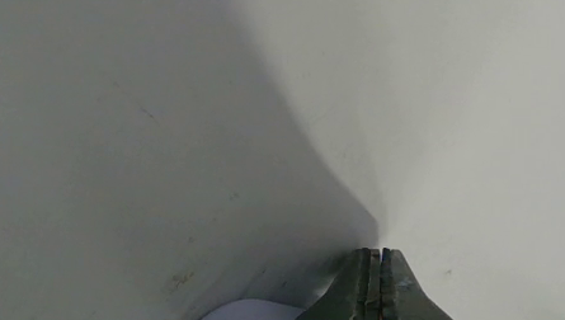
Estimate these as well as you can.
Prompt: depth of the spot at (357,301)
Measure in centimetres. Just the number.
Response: 9.9

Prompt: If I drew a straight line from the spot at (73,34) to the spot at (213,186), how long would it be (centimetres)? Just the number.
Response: 3.8

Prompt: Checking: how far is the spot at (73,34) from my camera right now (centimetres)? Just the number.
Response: 7.9

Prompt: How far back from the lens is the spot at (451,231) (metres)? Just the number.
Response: 0.182

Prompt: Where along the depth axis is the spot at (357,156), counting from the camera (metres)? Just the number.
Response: 0.129

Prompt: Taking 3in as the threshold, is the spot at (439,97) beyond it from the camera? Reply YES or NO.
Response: YES

